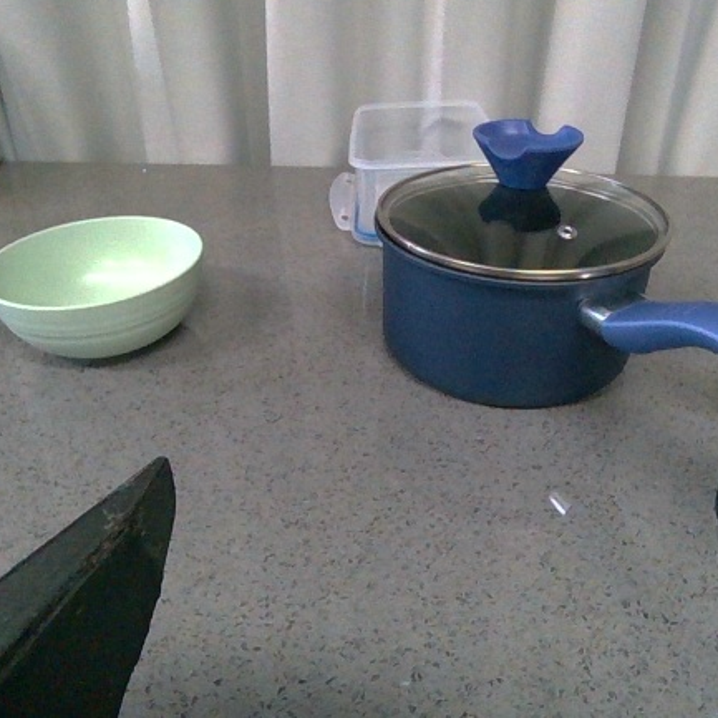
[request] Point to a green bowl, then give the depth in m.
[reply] x=90, y=284, 0.48 metres
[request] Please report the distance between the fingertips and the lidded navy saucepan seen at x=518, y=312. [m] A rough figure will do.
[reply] about 0.25 metres
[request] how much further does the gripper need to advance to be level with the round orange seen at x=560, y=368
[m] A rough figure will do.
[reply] This image doesn't seem to have a round orange in it.
